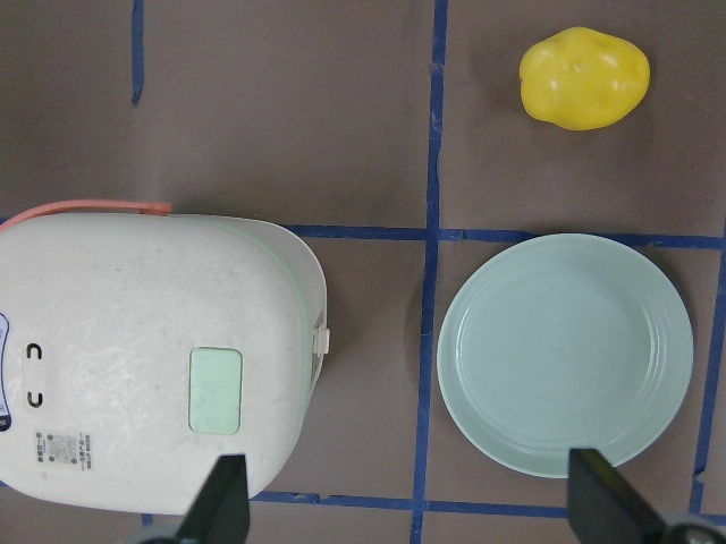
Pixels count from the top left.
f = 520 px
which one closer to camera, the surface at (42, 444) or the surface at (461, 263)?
The surface at (42, 444).
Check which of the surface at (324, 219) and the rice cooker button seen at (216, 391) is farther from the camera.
The surface at (324, 219).
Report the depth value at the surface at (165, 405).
Approximately 26.9 centimeters.
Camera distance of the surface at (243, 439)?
Approximately 27.2 centimeters.
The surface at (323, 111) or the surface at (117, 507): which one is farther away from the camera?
The surface at (323, 111).
